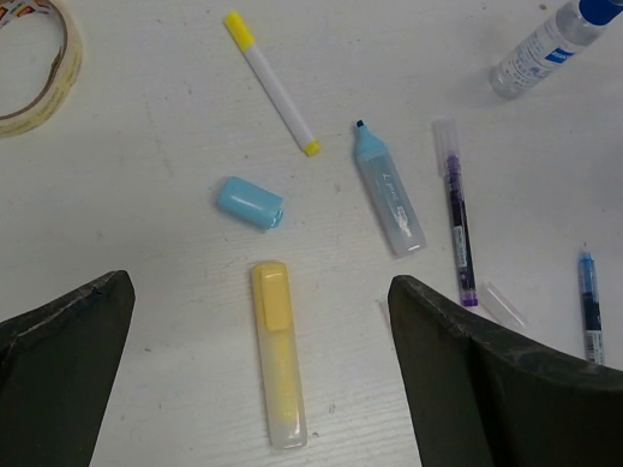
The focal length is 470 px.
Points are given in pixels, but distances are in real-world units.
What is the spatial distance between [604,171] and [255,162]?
0.930 ft

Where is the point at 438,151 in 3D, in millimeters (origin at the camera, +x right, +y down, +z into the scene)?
(96, -62, 367)

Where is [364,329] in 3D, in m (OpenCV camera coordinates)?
(0.036, 0.066, 0.328)

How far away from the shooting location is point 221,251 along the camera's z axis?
1.037ft

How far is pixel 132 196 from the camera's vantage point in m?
0.310

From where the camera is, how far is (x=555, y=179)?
385 millimetres

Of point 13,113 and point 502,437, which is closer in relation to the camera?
point 502,437

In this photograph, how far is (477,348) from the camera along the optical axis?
8.8 cm

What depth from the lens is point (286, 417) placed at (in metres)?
0.297

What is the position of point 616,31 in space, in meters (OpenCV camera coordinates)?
(0.266, -0.176, 0.428)

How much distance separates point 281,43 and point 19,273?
0.245 m

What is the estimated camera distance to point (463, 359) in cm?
9.2

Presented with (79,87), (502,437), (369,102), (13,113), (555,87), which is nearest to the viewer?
(502,437)

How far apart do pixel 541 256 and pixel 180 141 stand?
0.924 ft

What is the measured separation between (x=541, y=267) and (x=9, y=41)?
16.54 inches

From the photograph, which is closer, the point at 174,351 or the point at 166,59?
the point at 174,351

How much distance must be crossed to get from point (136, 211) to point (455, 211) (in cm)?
22.7

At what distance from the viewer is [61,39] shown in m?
0.319

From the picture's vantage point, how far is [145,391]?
0.289 meters

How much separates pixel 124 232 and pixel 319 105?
16.9 centimetres

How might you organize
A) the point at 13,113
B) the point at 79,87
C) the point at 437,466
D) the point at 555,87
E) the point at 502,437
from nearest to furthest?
the point at 502,437 → the point at 437,466 → the point at 13,113 → the point at 79,87 → the point at 555,87

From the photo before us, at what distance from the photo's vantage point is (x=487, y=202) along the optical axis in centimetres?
36.8
